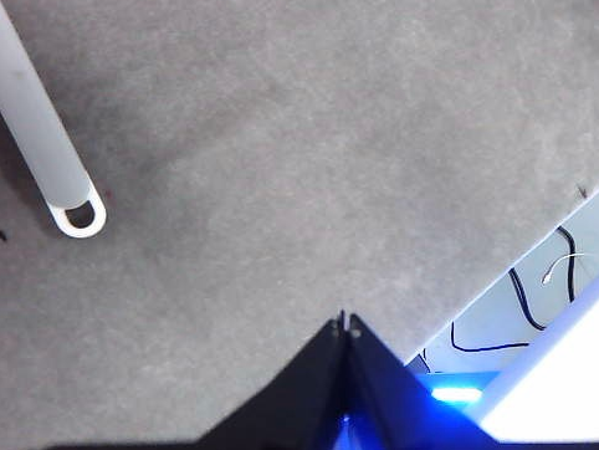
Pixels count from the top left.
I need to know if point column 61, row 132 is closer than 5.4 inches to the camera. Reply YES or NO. NO
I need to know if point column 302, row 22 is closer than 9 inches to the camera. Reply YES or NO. NO
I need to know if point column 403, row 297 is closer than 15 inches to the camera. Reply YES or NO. YES
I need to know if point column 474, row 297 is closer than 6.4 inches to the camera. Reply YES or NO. NO
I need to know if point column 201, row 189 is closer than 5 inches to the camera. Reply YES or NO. NO
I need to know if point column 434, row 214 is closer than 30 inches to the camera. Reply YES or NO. YES
